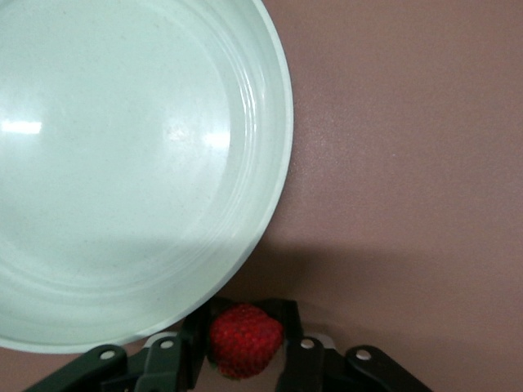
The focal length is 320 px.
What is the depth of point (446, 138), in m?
0.152
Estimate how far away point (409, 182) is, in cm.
15.2
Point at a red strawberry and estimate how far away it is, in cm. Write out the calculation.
Location: (246, 336)
Edges: (219, 371), (263, 312)
Size in pixels = sqrt((263 - 219)**2 + (371 - 312)**2) = 74 px
True size ~ 3.0 cm
Distance = focal length * true size / size in pixels = 320 * 3.0 / 74 = 13.0 cm
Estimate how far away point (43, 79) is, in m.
0.152
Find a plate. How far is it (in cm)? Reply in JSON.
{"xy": [145, 109], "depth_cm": 15.1}
